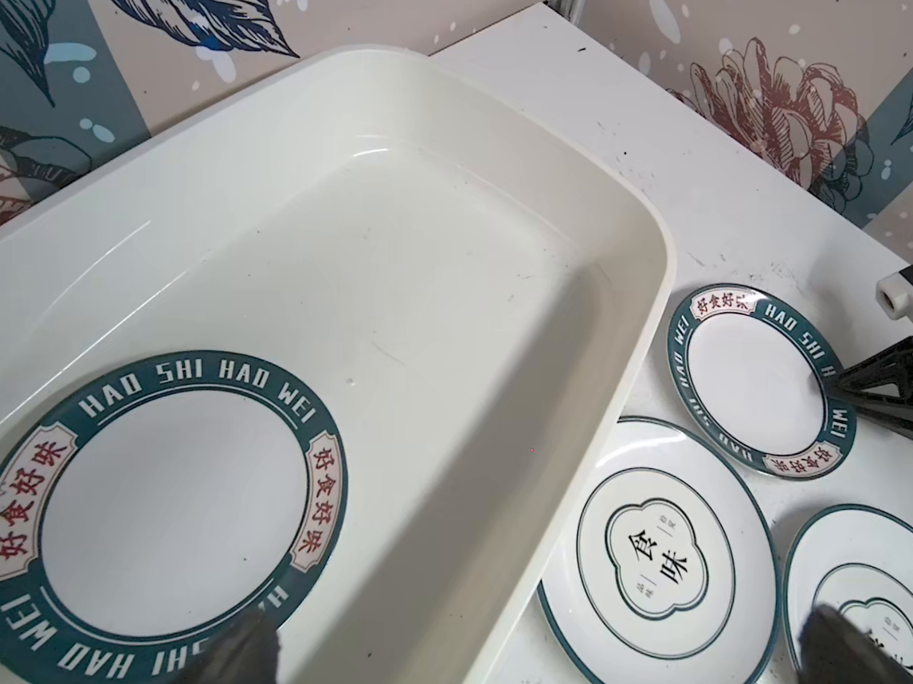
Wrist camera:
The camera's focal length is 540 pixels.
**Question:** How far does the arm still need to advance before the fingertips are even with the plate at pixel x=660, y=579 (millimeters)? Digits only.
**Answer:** 194

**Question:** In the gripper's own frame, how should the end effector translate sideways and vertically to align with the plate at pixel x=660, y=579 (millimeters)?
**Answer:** right by 88 and down by 224

